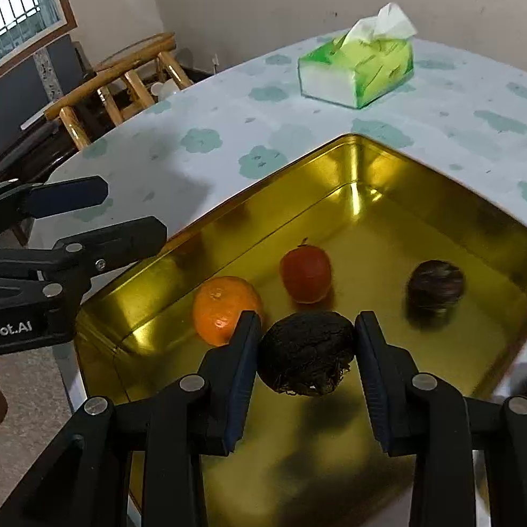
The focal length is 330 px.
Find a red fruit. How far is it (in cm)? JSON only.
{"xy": [307, 274], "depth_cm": 18.5}
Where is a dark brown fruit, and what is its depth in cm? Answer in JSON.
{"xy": [435, 287], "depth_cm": 16.8}
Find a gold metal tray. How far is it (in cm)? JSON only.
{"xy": [363, 194], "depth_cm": 25.3}
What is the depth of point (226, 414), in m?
0.071
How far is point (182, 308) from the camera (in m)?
0.209
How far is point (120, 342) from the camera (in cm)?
19.1
